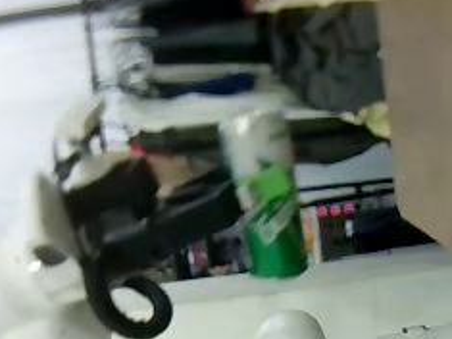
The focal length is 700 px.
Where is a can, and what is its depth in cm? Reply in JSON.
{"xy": [258, 156], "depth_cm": 52.9}
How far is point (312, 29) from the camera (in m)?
1.726
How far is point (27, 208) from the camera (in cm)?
53.0
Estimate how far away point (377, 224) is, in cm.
267.0
